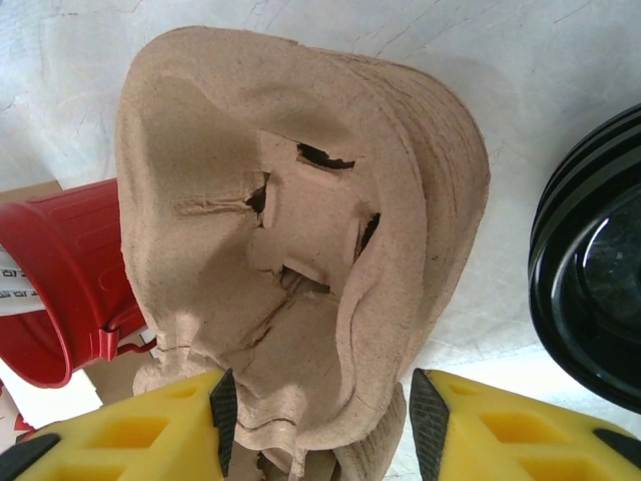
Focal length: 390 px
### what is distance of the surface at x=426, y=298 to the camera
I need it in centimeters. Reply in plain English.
Seen from the camera, the surface at x=426, y=298 lies at a depth of 9.2cm.

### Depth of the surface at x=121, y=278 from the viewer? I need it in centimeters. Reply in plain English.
The surface at x=121, y=278 lies at roughly 18.5cm from the camera.

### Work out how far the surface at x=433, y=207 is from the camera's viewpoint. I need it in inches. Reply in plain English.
The camera is separated from the surface at x=433, y=207 by 3.2in.

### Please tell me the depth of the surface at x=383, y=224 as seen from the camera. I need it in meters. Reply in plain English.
From the lens, the surface at x=383, y=224 is about 0.077m away.

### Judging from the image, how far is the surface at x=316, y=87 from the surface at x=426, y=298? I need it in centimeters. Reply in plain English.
The straight-line distance between the surface at x=316, y=87 and the surface at x=426, y=298 is 5.2cm.

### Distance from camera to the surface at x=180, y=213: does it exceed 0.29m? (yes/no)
no

